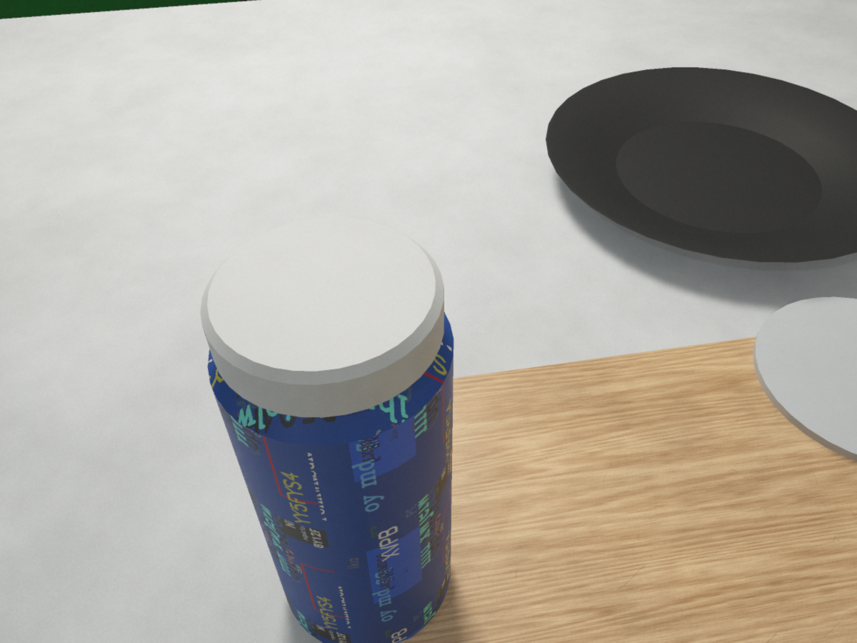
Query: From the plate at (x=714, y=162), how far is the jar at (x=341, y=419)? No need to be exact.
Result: 379 millimetres.
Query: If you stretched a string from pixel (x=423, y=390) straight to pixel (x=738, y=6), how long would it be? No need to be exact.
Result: 621 millimetres.
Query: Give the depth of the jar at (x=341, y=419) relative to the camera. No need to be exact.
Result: 160 millimetres.
